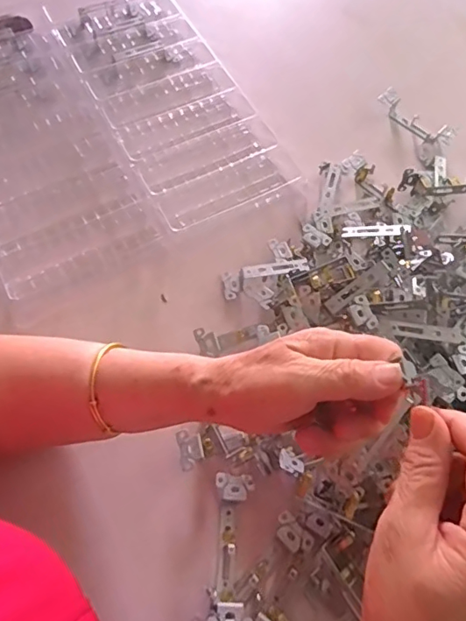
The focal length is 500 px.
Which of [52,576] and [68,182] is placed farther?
[68,182]

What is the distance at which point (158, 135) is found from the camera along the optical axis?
23.67 inches

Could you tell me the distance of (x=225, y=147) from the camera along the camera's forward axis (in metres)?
0.599

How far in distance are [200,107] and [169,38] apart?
150 mm

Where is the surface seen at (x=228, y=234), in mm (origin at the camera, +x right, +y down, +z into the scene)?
(-5, -86, 546)

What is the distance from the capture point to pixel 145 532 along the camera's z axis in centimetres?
43.8

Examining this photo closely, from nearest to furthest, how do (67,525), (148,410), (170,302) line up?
(148,410), (67,525), (170,302)

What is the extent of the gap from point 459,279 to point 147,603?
0.411 m

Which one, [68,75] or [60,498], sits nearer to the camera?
[60,498]

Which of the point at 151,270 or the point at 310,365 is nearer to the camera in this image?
the point at 310,365

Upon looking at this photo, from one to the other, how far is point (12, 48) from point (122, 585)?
2.091 feet

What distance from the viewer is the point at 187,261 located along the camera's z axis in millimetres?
531

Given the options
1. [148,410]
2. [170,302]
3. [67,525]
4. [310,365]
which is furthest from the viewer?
[170,302]

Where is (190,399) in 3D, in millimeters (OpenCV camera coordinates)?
(-28, 58, 349)

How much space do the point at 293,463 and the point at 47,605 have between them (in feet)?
0.619

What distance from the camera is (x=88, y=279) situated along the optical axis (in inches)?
20.68

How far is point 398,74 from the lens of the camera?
67.8cm

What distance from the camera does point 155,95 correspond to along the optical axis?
2.058ft

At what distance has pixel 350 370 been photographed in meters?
0.306

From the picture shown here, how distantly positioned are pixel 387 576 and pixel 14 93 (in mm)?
643

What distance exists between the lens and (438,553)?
24.3 centimetres

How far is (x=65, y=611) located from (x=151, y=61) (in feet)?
2.004

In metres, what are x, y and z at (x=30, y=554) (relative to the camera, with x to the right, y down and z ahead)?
(-0.117, 0.138, 0.313)
